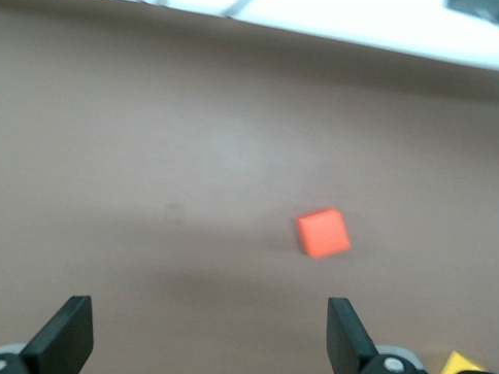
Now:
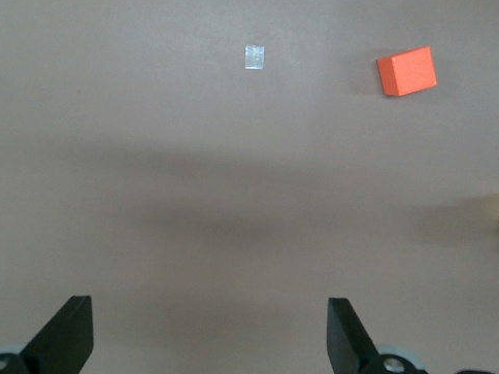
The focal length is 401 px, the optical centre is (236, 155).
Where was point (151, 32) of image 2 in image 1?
[74, 190]
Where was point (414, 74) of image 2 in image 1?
[328, 237]
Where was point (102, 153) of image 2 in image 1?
[17, 309]
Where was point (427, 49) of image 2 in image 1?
[335, 212]
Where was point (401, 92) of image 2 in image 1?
[316, 253]
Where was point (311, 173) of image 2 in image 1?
[232, 332]
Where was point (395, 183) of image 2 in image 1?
[320, 342]
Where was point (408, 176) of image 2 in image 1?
hidden
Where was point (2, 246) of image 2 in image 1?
out of view
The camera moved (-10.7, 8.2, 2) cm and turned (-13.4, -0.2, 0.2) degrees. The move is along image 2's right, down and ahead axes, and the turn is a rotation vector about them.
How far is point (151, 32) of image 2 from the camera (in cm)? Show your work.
In image 1: (74, 190)
Lens distortion: small
Corrected for the turn = (74, 190) rotated by (13.4, 0.2, -0.2) degrees = (74, 96)
Shift in x = 74 − 151 = -77 px
Pixels from centre = 74 − 236 = -162 px
Depth = (focal length × move right − pixels from centre × move ahead) ÷ shift = (401 × (-10.7) − (-162) × 2) ÷ (-77) = (-4290.7 − (-324)) ÷ (-77) = -3966.7 ÷ (-77) = 51.5 cm
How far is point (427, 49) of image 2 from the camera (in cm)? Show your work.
In image 1: (335, 212)
Lens distortion: small
Corrected for the turn = (335, 212) rotated by (13.4, 0.2, -0.2) degrees = (336, 117)
Shift in x = 336 − 427 = -91 px
Pixels from centre = 336 − 236 = 100 px
Depth = (focal length × move right − pixels from centre × move ahead) ÷ shift = (401 × (-10.7) − 100 × 2) ÷ (-91) = (-4290.7 − 200) ÷ (-91) = -4490.7 ÷ (-91) = 49.3 cm
